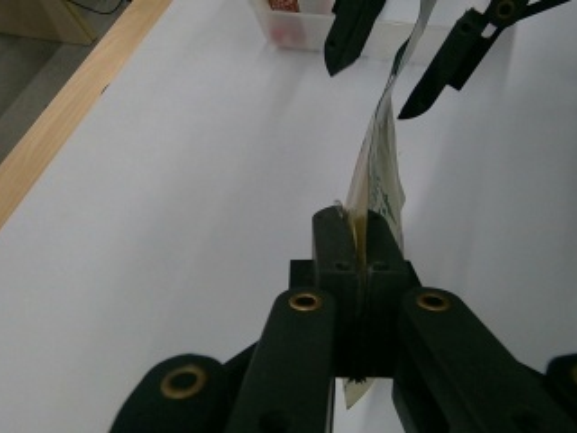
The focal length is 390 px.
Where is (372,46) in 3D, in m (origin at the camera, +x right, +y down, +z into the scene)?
(0.080, -0.162, 0.367)

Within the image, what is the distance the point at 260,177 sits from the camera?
0.341 meters

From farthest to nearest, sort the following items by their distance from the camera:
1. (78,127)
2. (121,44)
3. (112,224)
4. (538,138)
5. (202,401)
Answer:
1. (121,44)
2. (78,127)
3. (112,224)
4. (538,138)
5. (202,401)

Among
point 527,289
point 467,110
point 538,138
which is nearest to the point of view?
point 527,289

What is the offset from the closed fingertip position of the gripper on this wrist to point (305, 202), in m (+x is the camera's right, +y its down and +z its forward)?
(0.000, -0.018, 0.207)

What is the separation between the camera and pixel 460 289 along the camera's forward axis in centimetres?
26.3

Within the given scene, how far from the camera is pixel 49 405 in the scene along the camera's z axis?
11.35 inches

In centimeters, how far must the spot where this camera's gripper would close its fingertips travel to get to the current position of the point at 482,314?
18.9

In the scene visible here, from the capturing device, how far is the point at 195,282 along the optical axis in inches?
12.14

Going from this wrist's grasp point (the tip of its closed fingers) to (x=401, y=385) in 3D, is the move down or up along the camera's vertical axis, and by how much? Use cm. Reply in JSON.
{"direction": "down", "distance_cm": 2.6}

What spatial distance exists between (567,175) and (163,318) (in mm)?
323

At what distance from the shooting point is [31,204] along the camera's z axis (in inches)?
15.04

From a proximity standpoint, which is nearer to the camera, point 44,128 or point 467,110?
point 467,110

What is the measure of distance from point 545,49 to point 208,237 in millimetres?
341

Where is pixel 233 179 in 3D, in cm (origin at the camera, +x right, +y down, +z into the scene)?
(-4.8, -3.2, 34.6)

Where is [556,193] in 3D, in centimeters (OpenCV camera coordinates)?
(19.8, -1.7, 27.9)

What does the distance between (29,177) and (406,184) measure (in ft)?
1.275

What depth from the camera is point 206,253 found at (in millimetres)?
318

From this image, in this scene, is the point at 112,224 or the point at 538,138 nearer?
the point at 538,138

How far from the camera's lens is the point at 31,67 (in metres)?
1.556

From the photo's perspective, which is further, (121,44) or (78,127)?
(121,44)

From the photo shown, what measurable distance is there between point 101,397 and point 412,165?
29.1 cm

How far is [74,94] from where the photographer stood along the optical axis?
0.477m

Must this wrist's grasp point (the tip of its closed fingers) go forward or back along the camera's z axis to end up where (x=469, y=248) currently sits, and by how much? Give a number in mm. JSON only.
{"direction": "forward", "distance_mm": 162}

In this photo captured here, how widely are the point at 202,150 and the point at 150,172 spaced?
0.053 metres

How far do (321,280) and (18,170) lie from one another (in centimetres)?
46.6

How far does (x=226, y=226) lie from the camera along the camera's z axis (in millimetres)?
325
